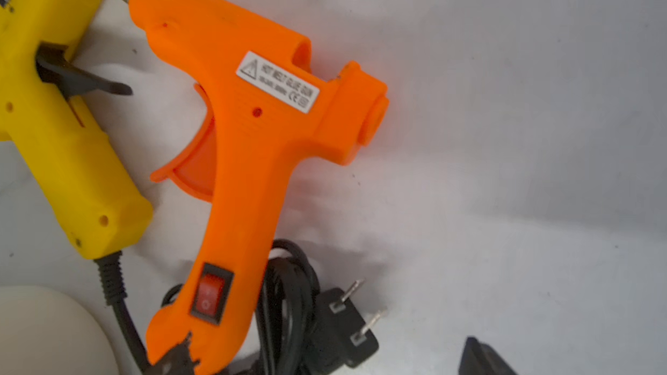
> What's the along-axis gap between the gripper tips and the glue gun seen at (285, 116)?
0.044 metres
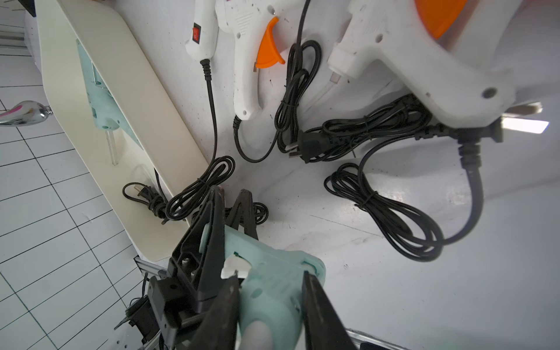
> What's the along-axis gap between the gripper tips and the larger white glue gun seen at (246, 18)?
0.145 metres
